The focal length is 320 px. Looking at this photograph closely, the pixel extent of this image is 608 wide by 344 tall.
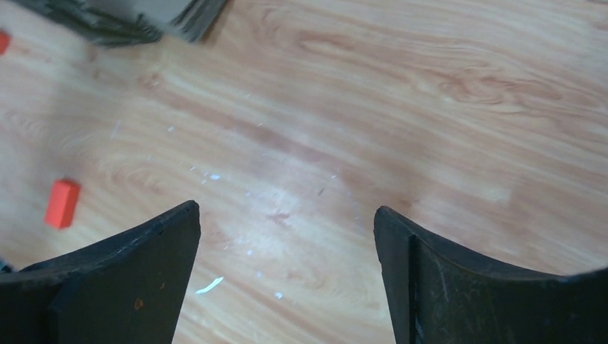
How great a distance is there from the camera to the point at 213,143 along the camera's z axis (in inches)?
12.09

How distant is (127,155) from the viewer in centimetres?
33.4

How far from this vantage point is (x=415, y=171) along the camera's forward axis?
0.853ft

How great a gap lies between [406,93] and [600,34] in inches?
5.31

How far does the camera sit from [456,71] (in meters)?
0.25

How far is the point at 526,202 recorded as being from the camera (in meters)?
0.24

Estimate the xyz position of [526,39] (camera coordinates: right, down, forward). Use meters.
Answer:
(0.168, -0.099, 0.239)

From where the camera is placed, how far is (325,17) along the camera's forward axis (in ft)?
0.91

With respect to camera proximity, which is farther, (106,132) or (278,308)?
(106,132)

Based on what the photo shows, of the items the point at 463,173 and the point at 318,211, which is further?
the point at 318,211

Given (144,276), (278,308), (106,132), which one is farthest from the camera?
(106,132)

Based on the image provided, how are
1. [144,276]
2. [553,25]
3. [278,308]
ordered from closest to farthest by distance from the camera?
[144,276] < [553,25] < [278,308]

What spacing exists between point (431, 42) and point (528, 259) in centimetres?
18.3

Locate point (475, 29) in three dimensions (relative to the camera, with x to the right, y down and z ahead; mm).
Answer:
(134, -111, 248)

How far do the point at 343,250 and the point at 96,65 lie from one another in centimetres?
33.0

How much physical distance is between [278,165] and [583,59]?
0.802 ft

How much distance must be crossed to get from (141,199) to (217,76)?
5.96 inches

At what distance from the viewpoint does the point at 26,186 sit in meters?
0.37

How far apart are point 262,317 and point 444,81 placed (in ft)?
0.85

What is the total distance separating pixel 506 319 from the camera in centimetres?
5.5

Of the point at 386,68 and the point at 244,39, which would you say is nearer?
the point at 386,68

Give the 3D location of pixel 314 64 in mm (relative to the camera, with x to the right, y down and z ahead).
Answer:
(9, -95, 281)

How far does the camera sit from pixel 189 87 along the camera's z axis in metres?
0.31
